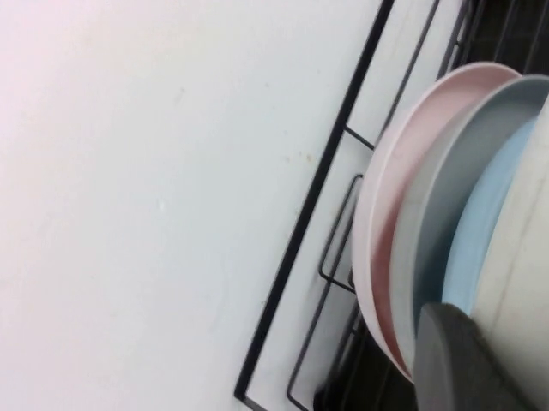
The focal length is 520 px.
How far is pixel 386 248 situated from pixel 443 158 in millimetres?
49

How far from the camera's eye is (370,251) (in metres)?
0.243

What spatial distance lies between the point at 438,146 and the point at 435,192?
0.075ft

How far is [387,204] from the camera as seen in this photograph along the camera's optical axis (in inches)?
9.73

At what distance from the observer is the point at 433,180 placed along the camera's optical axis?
0.229m

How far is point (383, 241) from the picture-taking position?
0.244 m

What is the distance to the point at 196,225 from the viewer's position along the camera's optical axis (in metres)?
0.340

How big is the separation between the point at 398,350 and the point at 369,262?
4.1cm

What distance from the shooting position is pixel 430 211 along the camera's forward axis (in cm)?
22.7

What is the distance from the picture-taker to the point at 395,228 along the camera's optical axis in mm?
245

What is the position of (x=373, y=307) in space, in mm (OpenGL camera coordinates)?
(48, -45, -242)

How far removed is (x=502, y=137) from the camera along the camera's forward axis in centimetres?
23.7

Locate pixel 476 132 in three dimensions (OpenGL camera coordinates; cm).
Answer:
(9.2, 3.6, -23.4)
